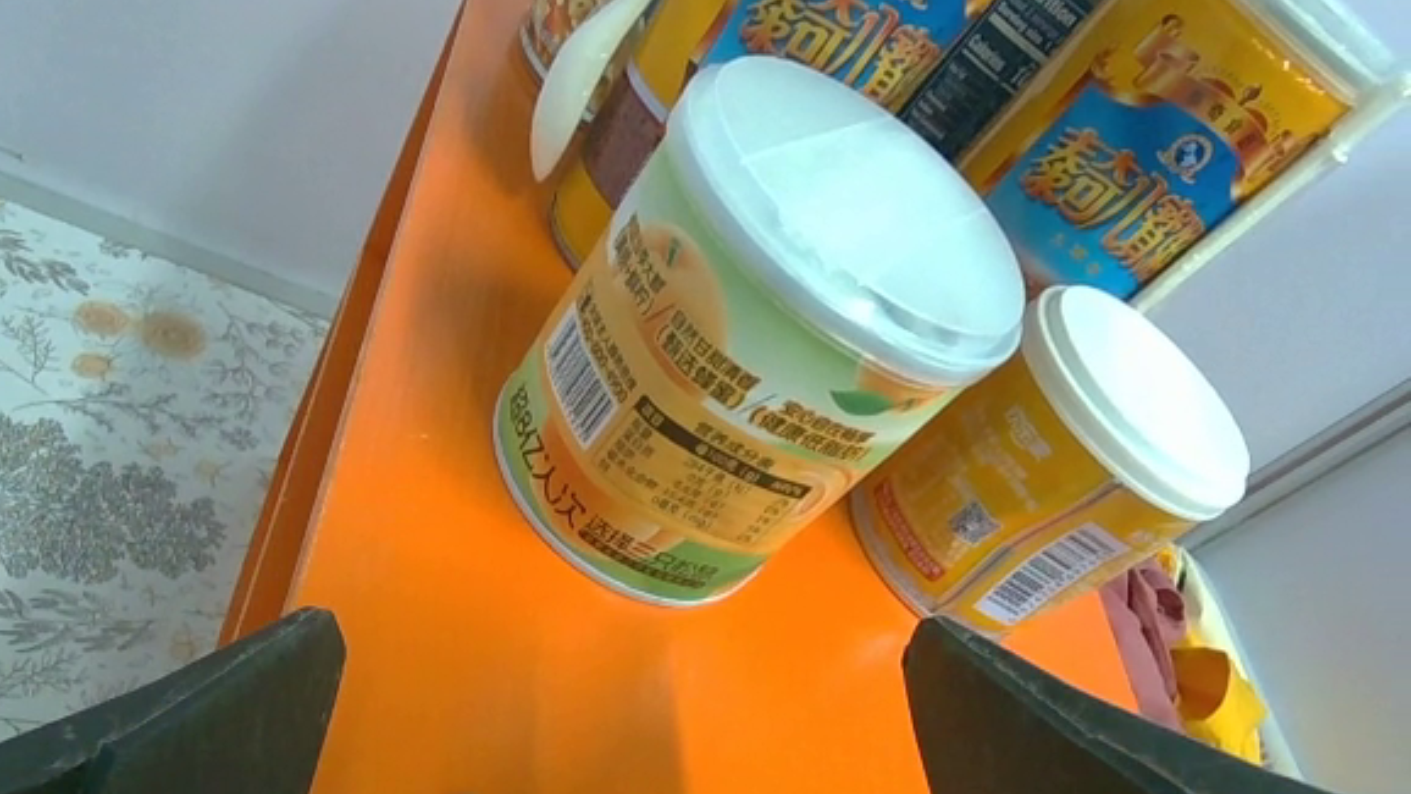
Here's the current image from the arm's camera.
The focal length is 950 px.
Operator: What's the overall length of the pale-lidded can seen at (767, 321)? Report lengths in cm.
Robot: 10.8
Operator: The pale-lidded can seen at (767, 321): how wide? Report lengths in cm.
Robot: 6.7
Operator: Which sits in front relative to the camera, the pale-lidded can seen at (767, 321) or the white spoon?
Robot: pale-lidded can
